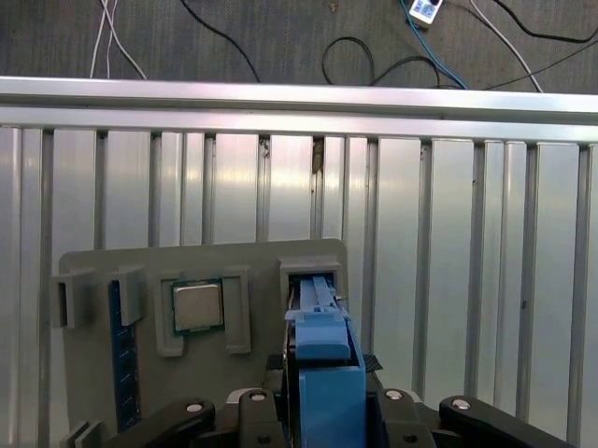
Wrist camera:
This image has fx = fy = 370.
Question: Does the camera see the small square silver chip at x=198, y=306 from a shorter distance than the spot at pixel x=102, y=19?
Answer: Yep

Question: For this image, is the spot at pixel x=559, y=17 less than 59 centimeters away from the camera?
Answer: Nope

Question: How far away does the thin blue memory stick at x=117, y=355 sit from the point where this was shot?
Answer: Roughly 24.0 centimeters from the viewpoint.

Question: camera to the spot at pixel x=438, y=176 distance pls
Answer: Around 27.5 centimeters.

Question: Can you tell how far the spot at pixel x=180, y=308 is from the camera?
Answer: Roughly 25.2 centimeters from the viewpoint.

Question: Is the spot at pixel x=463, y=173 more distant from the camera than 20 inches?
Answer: Nope

